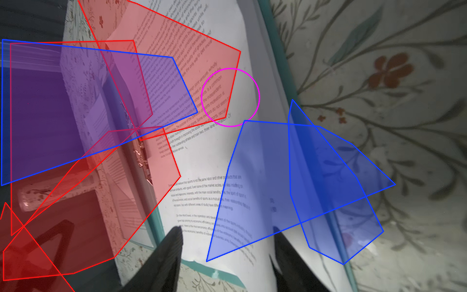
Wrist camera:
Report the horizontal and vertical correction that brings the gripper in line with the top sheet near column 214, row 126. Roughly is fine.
Left by 8 mm, up by 32 mm
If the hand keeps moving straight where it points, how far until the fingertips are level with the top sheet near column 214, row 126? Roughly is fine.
78 mm
